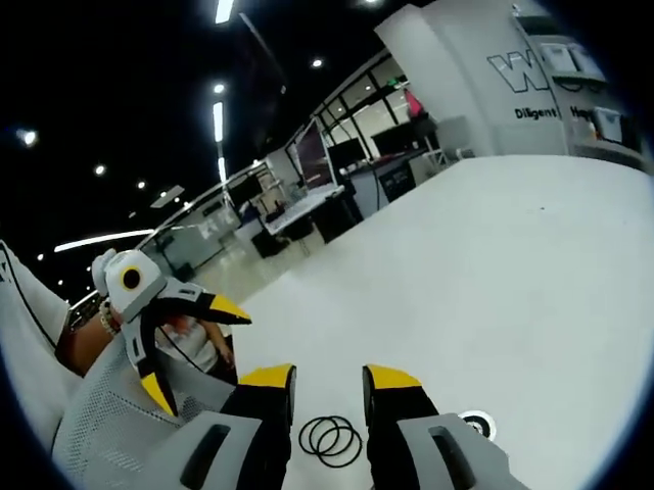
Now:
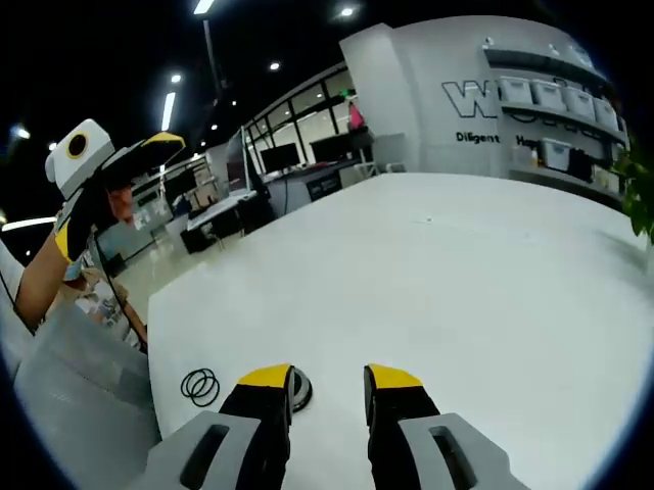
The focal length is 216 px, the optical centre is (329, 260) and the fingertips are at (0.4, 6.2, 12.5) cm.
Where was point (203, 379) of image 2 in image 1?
[334, 430]
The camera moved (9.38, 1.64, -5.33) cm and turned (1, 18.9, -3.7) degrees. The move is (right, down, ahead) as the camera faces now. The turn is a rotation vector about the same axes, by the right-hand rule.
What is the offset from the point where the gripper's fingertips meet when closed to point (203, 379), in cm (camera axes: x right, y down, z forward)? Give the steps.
Same point in image 1: (334, 430)
Lens distortion: large, but it mostly cancels out here
Without the rotation = (334, 430) rotated by (-1, -18.9, 3.7) degrees = (248, 444)
Parallax in y = 444 - 379 = 65 px
Pixels from centre = 444 - 260 = 184 px
Depth = (focal length × move down - pixels from centre × move ahead) / parallax = (216 × 1.64 - 184 × (-5.33)) / 65 = (354.24 - (-980.72)) / 65 = 1334.96 / 65 = 20.5 cm
Right of the camera ≈ -15.5 cm
Down from the camera ≈ 14.7 cm
Offset = (right, down, depth) - fingertips = (-15.5, 14.7, 20.5) - (0.4, 6.2, 12.5) = (-15.9, 8.5, 8.0) cm
Between the fingers? no
